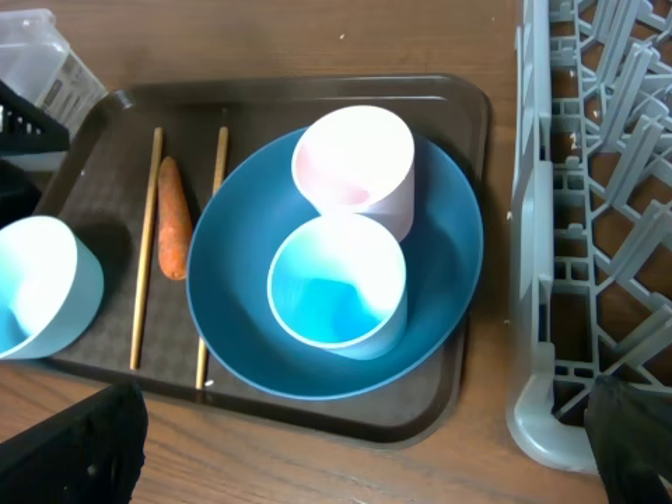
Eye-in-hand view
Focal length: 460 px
Which half of the photo could be discarded by mistake without losing the bowl near x=25, y=294, left or right? -> right
Does a leftward nudge carry the bowl near x=25, y=294 away from the centre or toward the centre of the image? -> away from the centre
